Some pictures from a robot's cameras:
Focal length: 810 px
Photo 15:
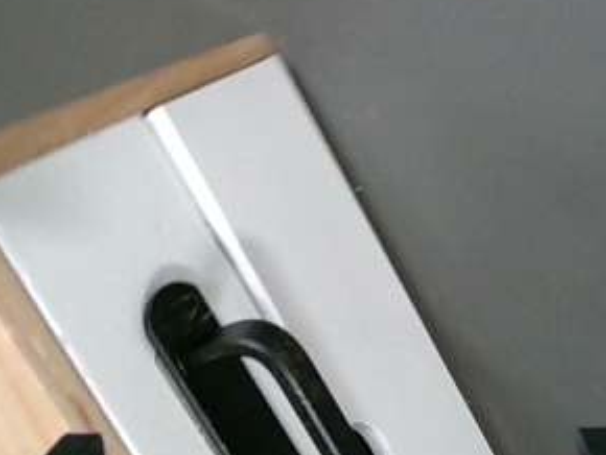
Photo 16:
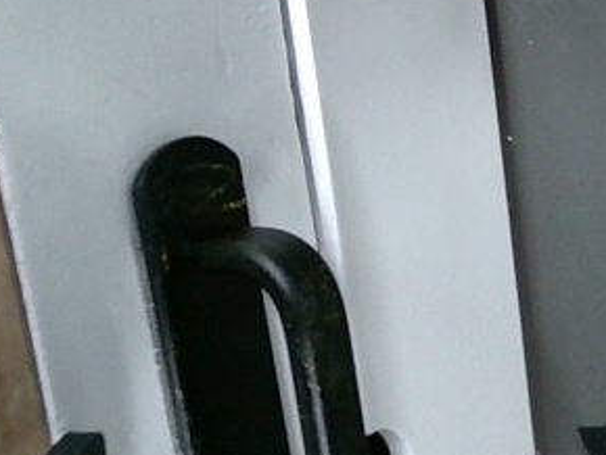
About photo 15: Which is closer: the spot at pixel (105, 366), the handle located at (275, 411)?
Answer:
spot at pixel (105, 366)
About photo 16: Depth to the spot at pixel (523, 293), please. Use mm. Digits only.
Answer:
302
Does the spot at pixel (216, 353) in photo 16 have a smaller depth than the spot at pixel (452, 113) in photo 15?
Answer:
yes
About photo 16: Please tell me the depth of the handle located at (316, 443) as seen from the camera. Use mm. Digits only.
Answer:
162
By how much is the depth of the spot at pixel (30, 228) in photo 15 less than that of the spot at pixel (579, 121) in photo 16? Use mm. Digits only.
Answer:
39
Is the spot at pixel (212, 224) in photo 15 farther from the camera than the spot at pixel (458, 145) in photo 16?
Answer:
yes
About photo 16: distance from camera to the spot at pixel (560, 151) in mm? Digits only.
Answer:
280
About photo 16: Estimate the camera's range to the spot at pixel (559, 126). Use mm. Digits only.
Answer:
279
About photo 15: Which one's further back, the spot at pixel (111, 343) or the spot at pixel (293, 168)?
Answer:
spot at pixel (293, 168)
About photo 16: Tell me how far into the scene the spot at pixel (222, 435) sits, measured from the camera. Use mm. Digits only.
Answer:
180
